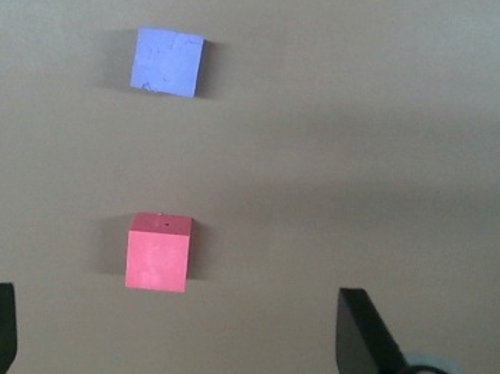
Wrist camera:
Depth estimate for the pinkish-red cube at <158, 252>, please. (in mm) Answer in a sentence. The range from the camera to the pinkish-red cube at <158, 252> is 535mm.
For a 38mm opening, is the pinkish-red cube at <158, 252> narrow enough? No.
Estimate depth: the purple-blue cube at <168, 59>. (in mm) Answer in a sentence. The photo places the purple-blue cube at <168, 59> at a depth of 516mm.
